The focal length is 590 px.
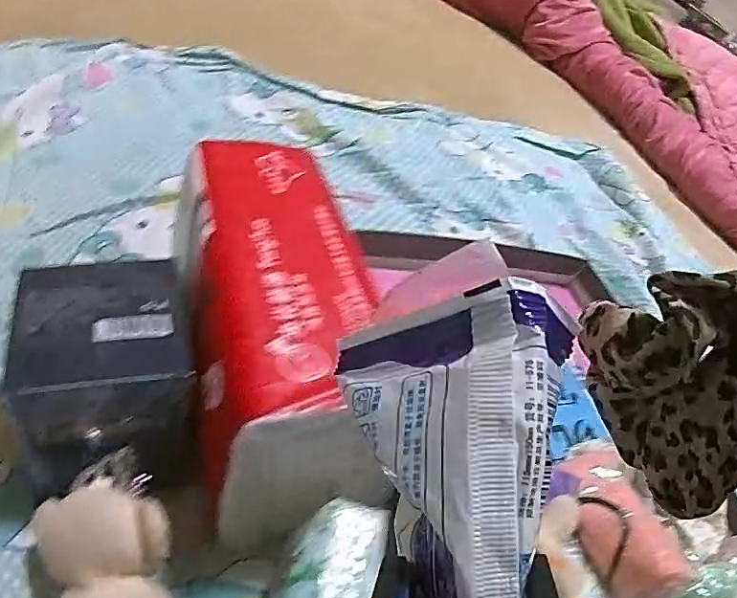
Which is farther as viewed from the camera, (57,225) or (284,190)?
(57,225)

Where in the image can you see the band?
(695,396)

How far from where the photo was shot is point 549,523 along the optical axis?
23.5 cm

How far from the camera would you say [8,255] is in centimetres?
29.6

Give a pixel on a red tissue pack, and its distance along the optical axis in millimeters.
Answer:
(274, 291), 218 millimeters

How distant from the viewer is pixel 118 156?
389 mm

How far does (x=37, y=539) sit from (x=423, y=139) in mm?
482

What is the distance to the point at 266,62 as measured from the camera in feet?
1.834

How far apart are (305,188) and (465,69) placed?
0.582 m

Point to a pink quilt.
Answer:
[714,138]

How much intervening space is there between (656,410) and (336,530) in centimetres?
11.6

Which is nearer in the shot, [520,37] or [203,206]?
[203,206]

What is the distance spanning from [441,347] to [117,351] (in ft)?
0.444

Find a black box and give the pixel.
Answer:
[101, 367]

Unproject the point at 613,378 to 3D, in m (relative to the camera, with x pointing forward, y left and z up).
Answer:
(0.166, -0.074, -0.023)

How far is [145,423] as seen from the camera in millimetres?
209

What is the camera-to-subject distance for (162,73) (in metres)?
0.481

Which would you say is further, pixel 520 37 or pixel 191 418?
pixel 520 37

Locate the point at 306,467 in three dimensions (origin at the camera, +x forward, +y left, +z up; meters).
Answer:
(0.198, 0.022, -0.058)

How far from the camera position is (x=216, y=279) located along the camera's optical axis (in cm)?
22.0

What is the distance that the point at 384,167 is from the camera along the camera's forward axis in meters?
0.485
